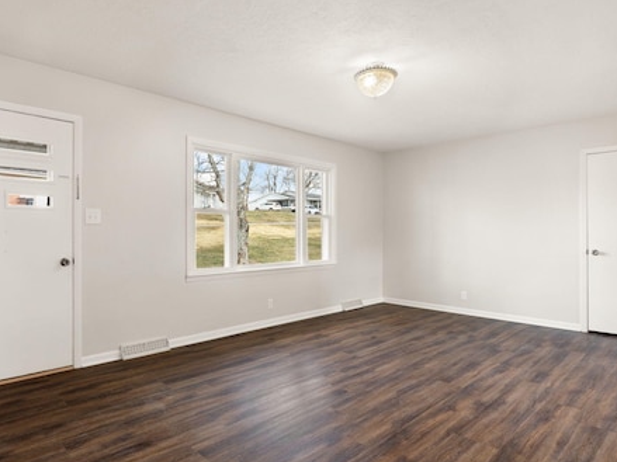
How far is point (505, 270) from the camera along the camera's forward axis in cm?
569

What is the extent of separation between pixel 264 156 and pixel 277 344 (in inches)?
90.4

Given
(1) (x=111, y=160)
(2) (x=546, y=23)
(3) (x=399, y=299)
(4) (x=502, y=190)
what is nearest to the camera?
(2) (x=546, y=23)

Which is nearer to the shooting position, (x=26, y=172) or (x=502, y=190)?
(x=26, y=172)

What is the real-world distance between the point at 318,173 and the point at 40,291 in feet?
12.9

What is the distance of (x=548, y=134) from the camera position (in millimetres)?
5370

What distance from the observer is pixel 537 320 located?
540 cm

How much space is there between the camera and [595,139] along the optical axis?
200 inches

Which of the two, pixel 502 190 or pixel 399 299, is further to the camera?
pixel 399 299

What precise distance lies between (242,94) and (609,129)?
422 cm

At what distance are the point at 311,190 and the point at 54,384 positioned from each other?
154 inches

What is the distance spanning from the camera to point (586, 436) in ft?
8.21

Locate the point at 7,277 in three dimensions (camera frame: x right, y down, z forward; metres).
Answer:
(-2.37, 0.37, 2.90)

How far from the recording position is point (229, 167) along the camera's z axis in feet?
15.1

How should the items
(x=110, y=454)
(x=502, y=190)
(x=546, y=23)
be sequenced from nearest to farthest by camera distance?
(x=110, y=454)
(x=546, y=23)
(x=502, y=190)

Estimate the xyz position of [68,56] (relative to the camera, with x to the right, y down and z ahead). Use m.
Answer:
(-1.90, -1.37, 2.98)

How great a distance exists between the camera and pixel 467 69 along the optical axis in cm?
351

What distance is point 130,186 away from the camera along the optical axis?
12.0 feet

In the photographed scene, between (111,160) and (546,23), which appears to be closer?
(546,23)

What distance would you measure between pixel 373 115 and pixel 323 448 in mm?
3708

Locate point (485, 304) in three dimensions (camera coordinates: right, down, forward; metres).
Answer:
(2.44, 1.03, 5.85)

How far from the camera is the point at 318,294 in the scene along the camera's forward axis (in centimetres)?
569

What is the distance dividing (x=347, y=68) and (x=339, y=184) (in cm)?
278
